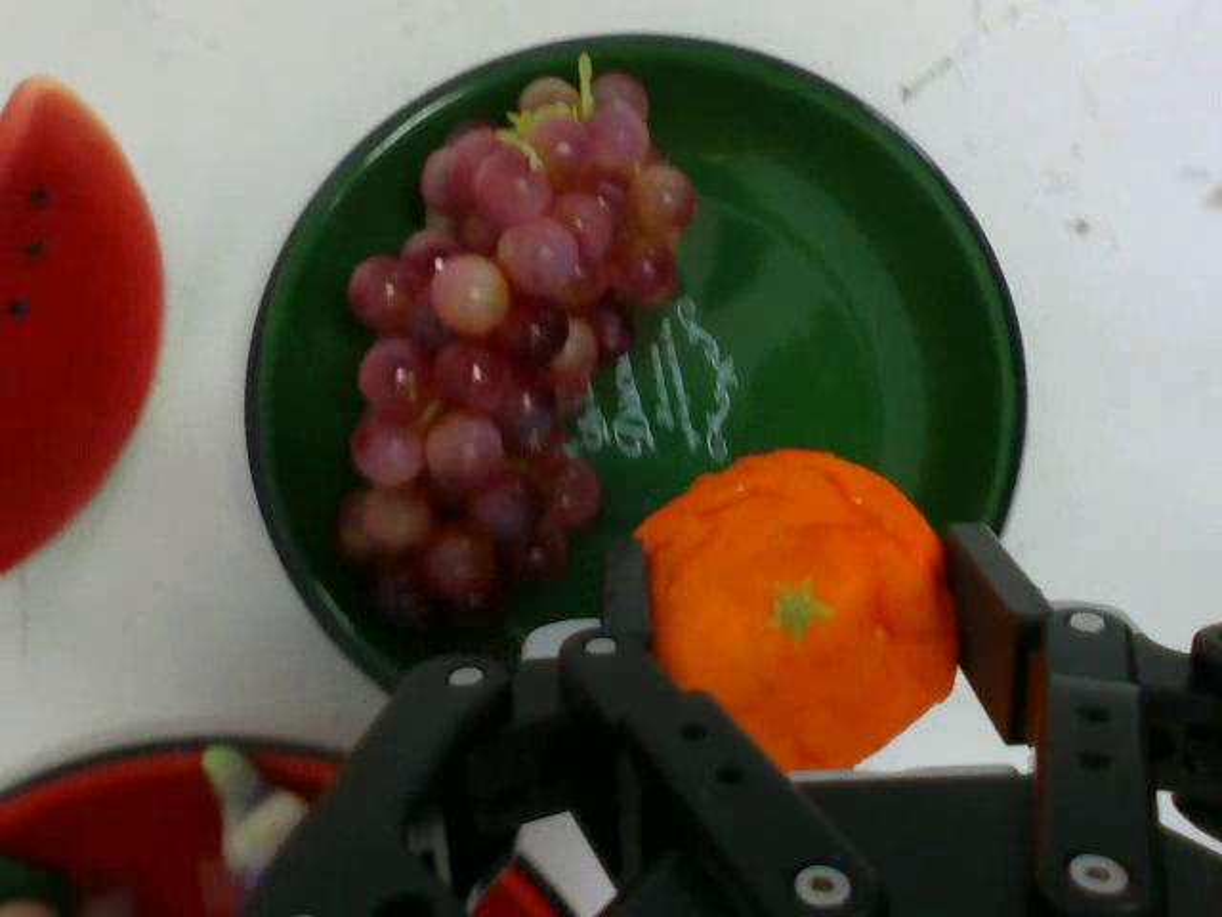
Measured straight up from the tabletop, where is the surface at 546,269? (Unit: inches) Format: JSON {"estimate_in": 2.8}
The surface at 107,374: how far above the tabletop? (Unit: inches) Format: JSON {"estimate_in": 1.2}
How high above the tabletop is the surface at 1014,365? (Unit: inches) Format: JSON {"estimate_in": 1.3}
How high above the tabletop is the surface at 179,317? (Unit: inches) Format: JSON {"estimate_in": 0.0}
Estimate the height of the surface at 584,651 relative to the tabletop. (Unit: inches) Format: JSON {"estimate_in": 8.1}
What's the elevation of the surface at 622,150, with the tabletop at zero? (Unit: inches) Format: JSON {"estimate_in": 1.7}
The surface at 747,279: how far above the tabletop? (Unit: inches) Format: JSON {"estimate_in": 0.0}
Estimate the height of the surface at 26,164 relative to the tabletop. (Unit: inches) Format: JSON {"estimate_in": 2.9}
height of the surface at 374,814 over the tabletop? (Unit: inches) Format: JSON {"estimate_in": 9.2}
